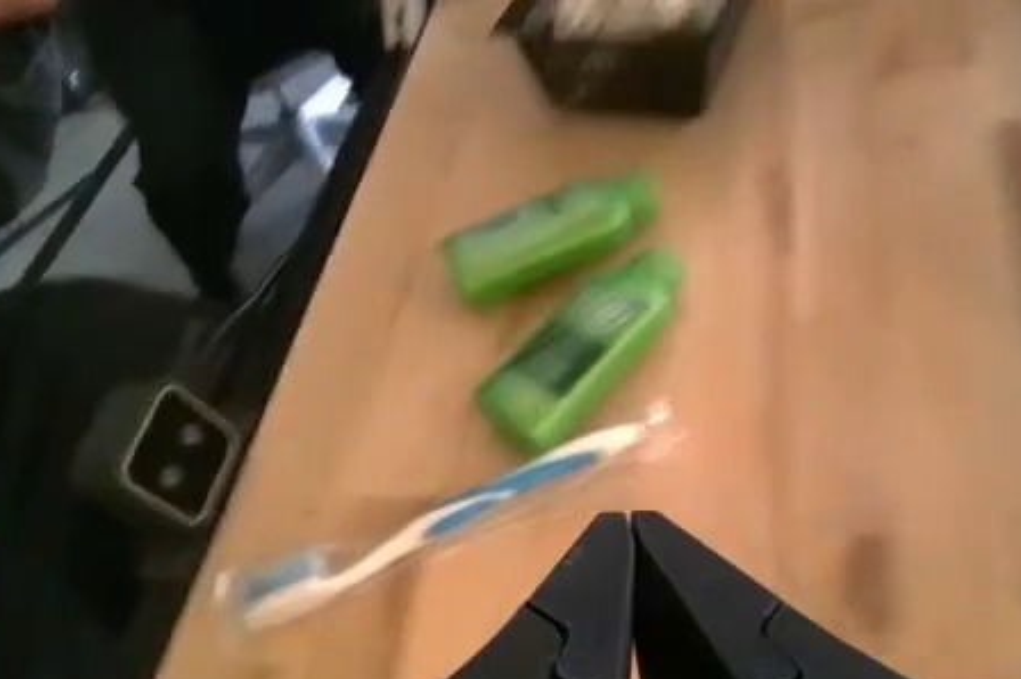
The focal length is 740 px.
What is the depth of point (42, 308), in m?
0.65
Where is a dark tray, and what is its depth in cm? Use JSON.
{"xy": [652, 76], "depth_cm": 36.1}
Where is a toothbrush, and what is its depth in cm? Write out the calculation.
Pixel: (292, 588)
Endpoints: (241, 613), (616, 426)
Size in pixels = √((616 - 241)² + (613 - 426)²) = 419 px
Real size ≈ 15.5 cm
Distance from the camera = focal length × real size / size in pixels = 740 × 15.5 / 419 = 27.4 cm
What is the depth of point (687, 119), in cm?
37.8
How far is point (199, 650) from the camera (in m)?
0.27
